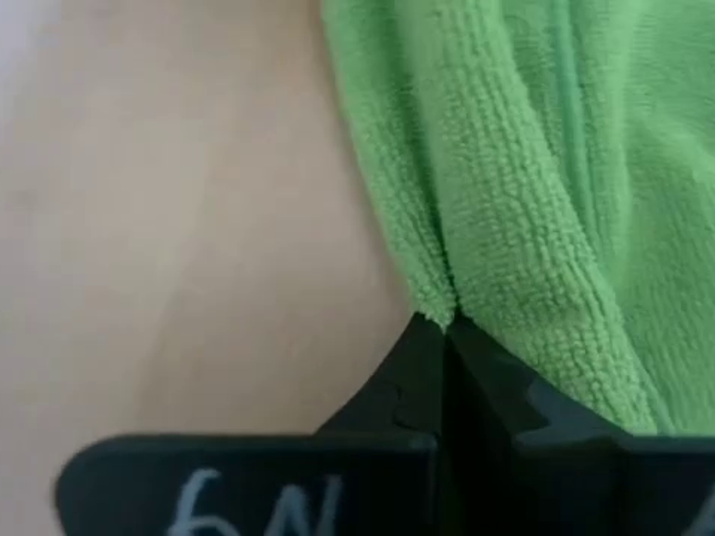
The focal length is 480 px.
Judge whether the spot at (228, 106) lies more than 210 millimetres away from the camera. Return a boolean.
False
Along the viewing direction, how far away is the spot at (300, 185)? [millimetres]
About 109 millimetres.
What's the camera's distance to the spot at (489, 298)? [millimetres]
About 103 millimetres.
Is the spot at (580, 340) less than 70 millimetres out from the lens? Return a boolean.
False
